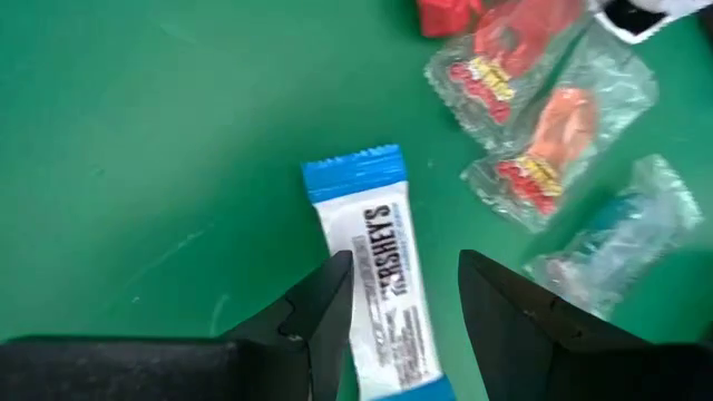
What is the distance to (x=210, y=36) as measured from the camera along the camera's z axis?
10.5 centimetres

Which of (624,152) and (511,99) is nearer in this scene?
(511,99)

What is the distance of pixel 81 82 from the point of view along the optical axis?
0.10 meters

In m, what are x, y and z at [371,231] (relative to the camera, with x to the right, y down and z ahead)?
(0.004, 0.009, 0.113)

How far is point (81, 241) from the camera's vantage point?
0.10m

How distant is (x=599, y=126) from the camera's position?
0.447 feet

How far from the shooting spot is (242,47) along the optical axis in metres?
0.11

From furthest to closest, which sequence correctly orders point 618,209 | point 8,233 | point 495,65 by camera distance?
point 618,209
point 495,65
point 8,233

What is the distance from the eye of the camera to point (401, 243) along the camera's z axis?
0.381ft

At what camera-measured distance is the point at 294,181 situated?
0.377 feet

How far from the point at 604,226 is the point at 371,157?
0.328 feet

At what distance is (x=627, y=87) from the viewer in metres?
0.14

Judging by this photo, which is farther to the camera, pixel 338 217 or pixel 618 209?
pixel 618 209

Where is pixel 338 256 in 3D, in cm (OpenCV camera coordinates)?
(-0.6, 1.4, 9.8)

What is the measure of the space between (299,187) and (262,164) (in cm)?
1.3

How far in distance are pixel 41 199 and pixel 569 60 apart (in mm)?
175

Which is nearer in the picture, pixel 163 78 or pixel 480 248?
pixel 163 78

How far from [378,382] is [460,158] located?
82 millimetres

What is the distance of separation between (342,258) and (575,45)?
0.377 feet

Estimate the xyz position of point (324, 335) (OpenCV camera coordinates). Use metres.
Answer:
(-0.007, 0.025, 0.067)

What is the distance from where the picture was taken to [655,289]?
16.1 centimetres

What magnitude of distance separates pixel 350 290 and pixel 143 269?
64mm

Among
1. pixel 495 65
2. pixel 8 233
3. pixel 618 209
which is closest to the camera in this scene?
pixel 8 233
